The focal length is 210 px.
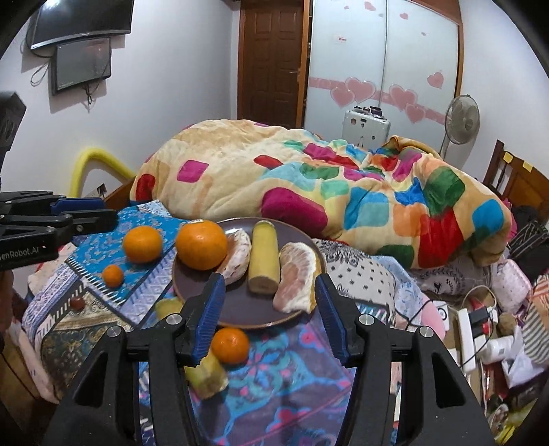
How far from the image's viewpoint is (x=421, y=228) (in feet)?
1.41

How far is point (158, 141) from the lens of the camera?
148.1cm

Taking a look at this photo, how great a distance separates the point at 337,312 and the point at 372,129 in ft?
5.49

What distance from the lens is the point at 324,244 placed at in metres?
0.35

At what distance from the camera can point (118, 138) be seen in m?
1.07

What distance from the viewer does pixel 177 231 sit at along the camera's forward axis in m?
0.34

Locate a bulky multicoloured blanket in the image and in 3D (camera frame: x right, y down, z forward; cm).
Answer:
(308, 185), at (10.7, -11.1, 54.5)

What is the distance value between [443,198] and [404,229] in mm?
187

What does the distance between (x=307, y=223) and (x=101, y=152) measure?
1.30 metres

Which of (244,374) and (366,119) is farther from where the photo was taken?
(366,119)

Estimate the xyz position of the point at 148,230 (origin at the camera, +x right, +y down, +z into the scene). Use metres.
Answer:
(-0.177, 0.004, 0.278)

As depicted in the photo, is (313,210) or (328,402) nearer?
(328,402)

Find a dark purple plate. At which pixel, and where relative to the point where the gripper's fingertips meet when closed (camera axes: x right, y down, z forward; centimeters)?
(240, 308), offset (-3.3, 5.4, 9.3)

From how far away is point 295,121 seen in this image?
7.735ft

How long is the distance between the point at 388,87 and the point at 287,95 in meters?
1.24

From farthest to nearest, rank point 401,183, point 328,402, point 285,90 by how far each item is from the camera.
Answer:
point 285,90, point 401,183, point 328,402

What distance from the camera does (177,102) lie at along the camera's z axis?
1.53 m

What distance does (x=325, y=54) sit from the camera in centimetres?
138.3

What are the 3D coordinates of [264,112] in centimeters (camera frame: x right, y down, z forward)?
(-5.6, -146.6, 243.0)
